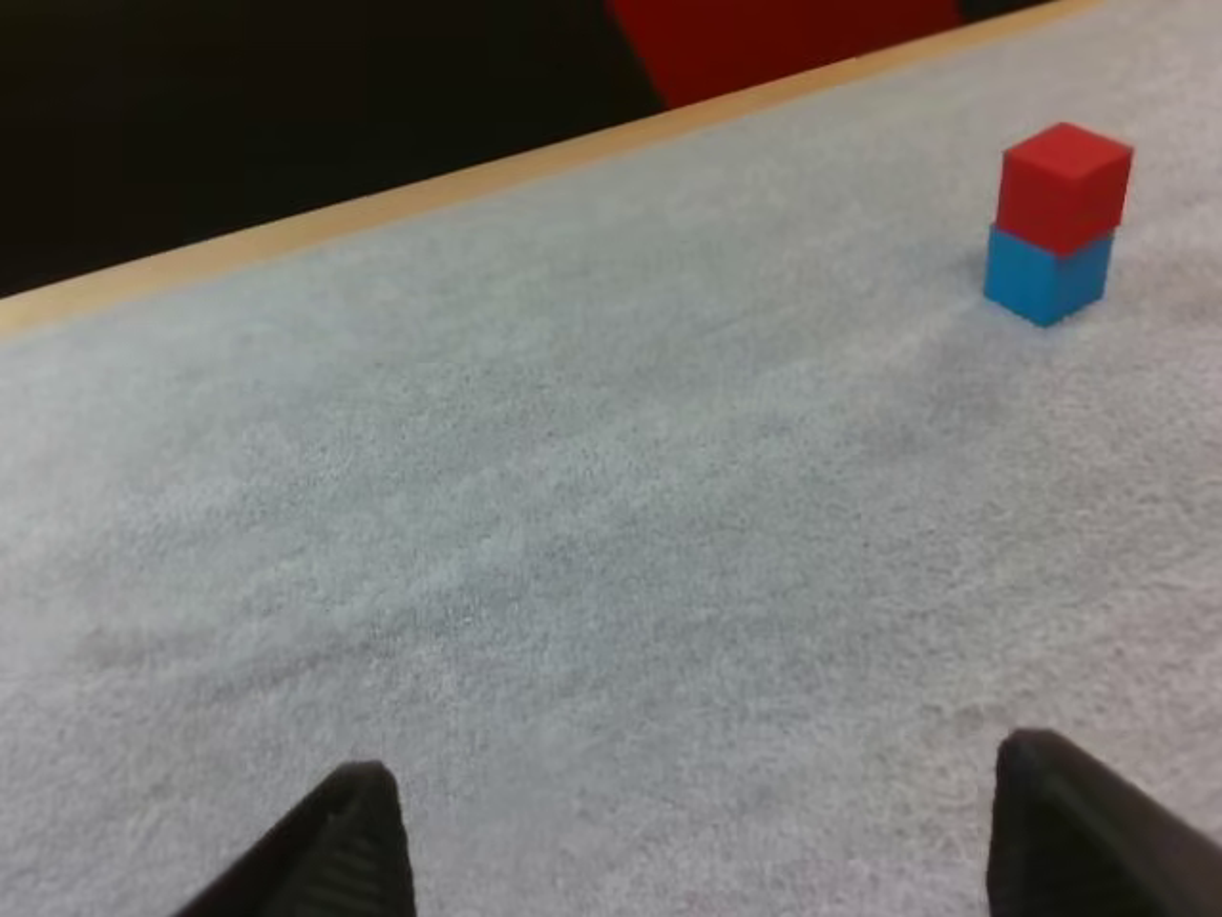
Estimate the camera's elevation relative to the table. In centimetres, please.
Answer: It's 33.6 centimeters up.
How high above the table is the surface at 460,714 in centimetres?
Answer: Its height is 0.0 centimeters.
